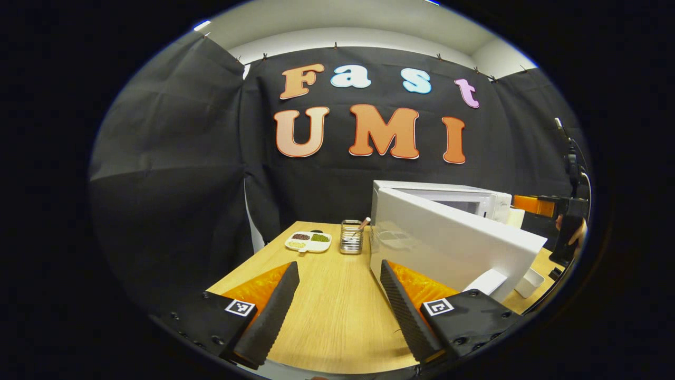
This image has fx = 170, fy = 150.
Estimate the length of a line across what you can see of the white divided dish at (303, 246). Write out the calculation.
Physical size ≈ 16.5 cm
Edge pixels: (285, 241), (331, 241)
Size in the image = 331 - 285 = 46 px
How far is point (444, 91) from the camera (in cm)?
69.8
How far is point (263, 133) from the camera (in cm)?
91.2
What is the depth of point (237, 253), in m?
0.79
